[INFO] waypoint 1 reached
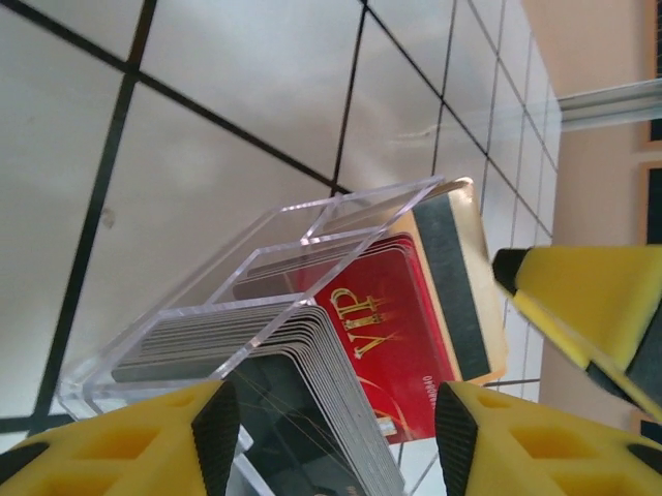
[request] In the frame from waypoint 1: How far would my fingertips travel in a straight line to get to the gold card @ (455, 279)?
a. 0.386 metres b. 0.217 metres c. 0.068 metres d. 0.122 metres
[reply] c.
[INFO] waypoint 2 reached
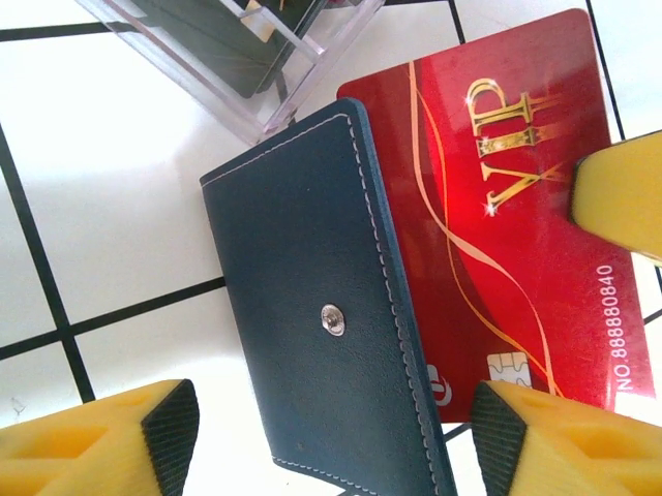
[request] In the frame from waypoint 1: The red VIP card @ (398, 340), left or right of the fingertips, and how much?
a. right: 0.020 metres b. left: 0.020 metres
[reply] a.
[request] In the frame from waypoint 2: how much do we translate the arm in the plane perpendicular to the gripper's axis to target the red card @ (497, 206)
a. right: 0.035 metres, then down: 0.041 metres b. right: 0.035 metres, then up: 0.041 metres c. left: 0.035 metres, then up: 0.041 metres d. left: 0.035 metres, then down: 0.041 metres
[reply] b.
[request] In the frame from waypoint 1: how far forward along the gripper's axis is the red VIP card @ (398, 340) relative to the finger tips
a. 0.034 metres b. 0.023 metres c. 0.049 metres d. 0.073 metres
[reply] a.
